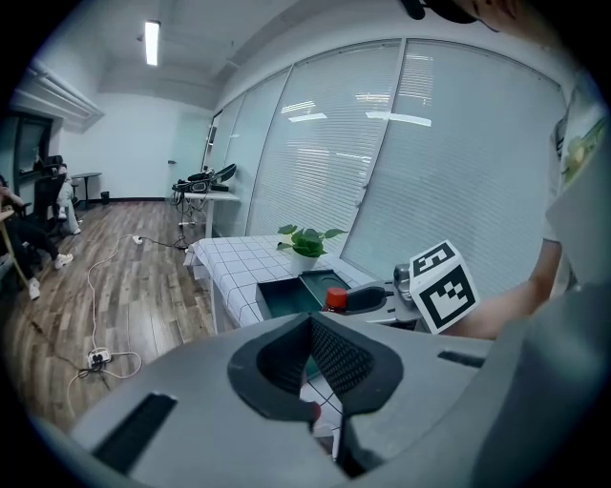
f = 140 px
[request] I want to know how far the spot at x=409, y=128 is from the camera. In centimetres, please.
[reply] Looks like 52.3 centimetres.
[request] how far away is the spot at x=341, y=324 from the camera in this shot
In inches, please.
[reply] Roughly 3.4 inches from the viewpoint.
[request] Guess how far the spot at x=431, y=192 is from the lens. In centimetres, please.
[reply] That's 51.9 centimetres.
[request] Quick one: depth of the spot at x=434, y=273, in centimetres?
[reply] 11.3 centimetres, roughly.
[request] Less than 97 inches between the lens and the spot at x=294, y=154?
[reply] yes
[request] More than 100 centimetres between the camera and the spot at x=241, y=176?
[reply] yes
